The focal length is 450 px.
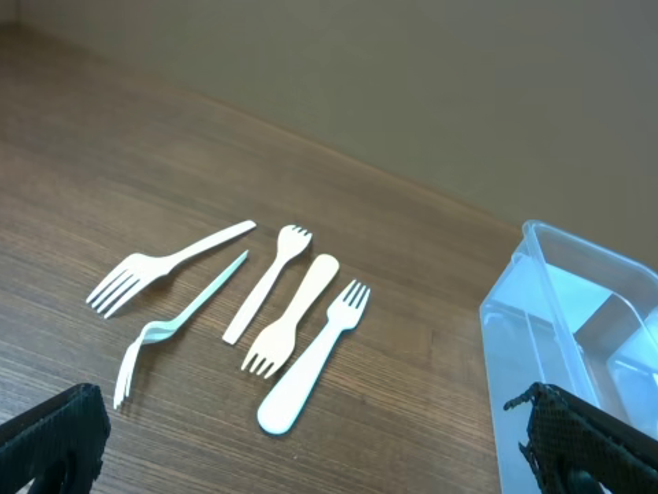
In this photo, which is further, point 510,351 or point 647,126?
point 647,126

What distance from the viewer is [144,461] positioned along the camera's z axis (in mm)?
227

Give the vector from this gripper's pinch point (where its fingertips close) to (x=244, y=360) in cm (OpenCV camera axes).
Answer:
(-5.4, 4.2, 20.3)

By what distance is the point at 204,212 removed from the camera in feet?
1.35

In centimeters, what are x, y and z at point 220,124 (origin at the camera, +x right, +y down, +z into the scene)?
(-14.0, -15.8, 56.9)

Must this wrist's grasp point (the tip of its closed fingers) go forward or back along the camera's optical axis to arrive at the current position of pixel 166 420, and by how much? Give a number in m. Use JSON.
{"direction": "forward", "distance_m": 0.152}

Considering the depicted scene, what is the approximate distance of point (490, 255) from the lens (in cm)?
53.7

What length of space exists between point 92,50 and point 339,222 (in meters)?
0.45

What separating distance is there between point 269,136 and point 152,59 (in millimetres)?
205

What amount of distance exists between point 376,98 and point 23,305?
45.8 cm

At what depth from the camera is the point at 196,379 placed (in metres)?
0.28

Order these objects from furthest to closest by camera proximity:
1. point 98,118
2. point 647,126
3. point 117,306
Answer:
1. point 647,126
2. point 98,118
3. point 117,306

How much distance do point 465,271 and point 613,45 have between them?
298 mm

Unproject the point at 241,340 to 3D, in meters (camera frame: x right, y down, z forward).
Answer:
(-0.061, 0.066, 0.310)

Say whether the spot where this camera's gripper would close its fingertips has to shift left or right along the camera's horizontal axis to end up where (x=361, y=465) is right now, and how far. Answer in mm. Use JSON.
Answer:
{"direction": "right", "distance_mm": 22}

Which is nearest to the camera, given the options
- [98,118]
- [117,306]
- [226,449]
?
[226,449]

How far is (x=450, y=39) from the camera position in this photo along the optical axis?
523 mm

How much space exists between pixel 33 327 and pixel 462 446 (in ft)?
0.94

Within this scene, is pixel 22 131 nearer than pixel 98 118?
Yes

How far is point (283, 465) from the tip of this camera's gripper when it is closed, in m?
0.18

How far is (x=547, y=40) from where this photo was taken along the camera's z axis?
503 millimetres

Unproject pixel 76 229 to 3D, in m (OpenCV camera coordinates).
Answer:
(-0.195, -0.013, 0.338)

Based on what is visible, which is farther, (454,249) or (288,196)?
(454,249)

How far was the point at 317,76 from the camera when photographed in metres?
0.58

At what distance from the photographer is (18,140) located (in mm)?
400

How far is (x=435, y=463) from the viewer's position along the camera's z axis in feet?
0.94

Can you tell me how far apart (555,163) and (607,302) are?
22.7 cm
